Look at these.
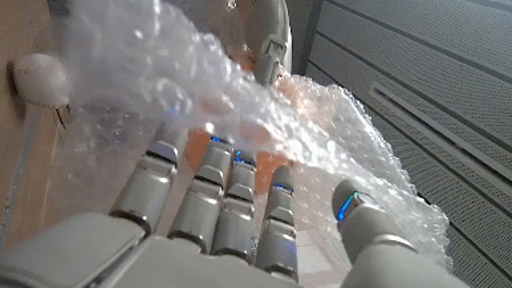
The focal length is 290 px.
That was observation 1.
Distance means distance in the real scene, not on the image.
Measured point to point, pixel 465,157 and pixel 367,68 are 0.77 m apart.
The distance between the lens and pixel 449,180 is 1.36 m.
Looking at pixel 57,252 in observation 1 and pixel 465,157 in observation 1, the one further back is pixel 465,157 in observation 1.
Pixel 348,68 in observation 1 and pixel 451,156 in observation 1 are 0.90 m apart.
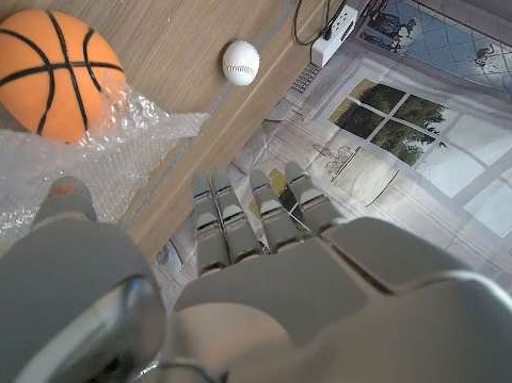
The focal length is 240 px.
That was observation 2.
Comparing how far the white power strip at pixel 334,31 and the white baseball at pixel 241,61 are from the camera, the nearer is the white baseball.
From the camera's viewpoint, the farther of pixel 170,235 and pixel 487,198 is pixel 170,235.
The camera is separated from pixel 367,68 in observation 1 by 1.87 m.
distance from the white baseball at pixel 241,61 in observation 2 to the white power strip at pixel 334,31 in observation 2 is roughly 0.42 m
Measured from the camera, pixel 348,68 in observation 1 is 2.05 m away.
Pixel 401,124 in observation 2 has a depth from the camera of 0.66 m.
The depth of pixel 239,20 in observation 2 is 0.45 m.
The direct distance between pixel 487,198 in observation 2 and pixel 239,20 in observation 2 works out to 0.66 m.
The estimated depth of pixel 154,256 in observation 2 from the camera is 0.77 m.
